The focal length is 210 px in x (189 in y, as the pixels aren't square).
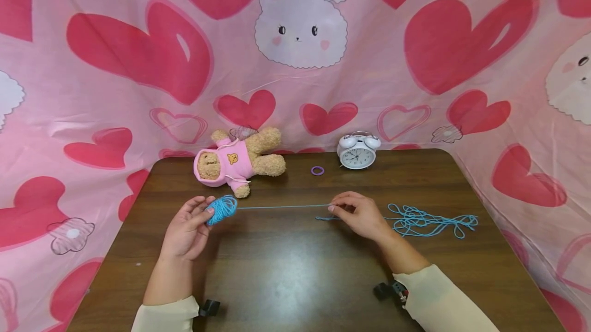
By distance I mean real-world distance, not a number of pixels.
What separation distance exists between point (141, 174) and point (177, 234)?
386mm

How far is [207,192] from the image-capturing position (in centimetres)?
64.9

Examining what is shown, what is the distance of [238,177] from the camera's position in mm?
621

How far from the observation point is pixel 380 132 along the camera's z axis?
0.644 metres

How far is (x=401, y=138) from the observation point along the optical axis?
2.222ft

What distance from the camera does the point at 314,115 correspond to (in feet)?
1.853

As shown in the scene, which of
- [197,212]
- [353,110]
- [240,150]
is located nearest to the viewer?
[197,212]

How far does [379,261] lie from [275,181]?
364 millimetres

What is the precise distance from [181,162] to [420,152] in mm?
821

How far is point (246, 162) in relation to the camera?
62.2cm

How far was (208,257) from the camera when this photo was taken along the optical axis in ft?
1.715

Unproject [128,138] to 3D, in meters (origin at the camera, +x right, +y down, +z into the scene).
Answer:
(-0.437, -0.078, 0.558)

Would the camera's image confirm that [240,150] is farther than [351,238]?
Yes

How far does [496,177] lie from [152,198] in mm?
938

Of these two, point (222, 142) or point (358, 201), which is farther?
point (222, 142)

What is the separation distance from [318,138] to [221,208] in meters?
0.350

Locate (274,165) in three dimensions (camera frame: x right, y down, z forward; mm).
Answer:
(-58, 2, 568)

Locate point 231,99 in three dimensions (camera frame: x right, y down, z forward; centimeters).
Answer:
(-16.0, -18.1, 52.8)

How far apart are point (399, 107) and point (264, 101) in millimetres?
354

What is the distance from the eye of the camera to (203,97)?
50.9 centimetres

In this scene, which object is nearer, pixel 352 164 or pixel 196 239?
pixel 196 239

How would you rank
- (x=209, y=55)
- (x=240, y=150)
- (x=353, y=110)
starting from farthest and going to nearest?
(x=240, y=150) → (x=353, y=110) → (x=209, y=55)

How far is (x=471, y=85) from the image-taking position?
1.732ft
